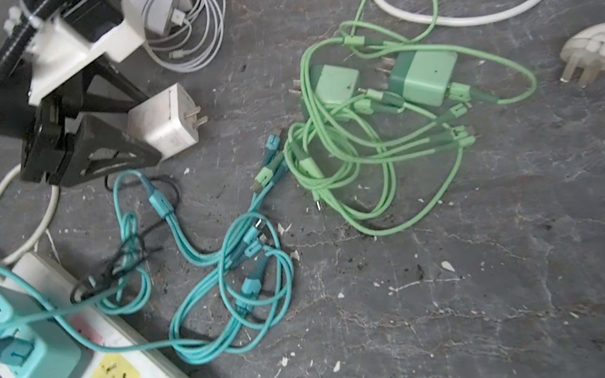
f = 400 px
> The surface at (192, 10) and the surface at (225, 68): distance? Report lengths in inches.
Approximately 4.1 in.
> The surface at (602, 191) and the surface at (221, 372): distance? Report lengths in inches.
Approximately 11.6 in.
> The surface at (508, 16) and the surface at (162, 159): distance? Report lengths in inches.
Approximately 13.2 in.
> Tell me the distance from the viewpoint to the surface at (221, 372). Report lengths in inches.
The depth is 11.2 in.
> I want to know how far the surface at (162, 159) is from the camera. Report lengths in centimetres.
35.1 cm or so.
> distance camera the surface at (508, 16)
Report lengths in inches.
14.6 in from the camera.
